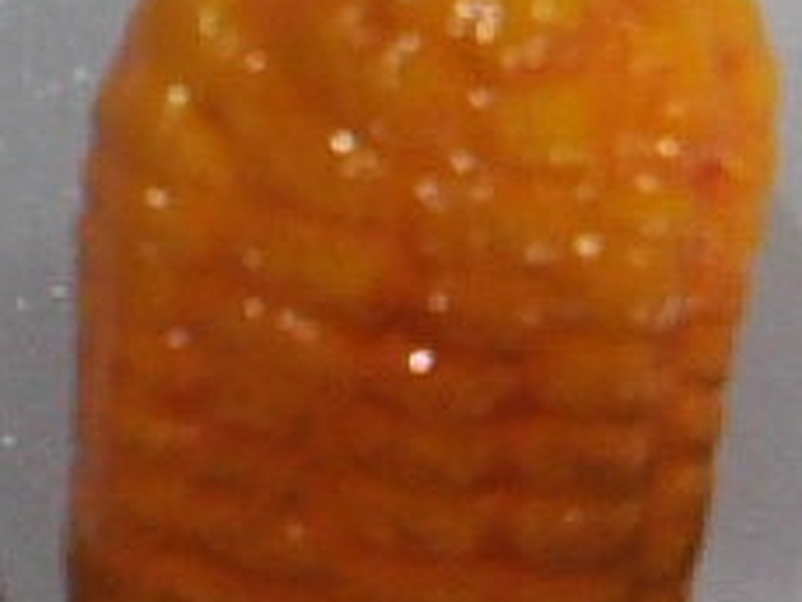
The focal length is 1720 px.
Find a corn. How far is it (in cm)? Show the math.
Location: (432, 169)
Endpoints: (79, 421), (712, 442)
Size in pixels = sqrt((712 - 79)^2 + (442 - 421)^2) = 633 px
True size ≈ 3.9 cm
Depth = focal length * true size / size in pixels = 1720 * 3.9 / 633 = 10.6 cm
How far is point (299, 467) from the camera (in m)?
0.100
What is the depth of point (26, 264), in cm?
14.5
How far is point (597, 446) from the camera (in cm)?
10.1
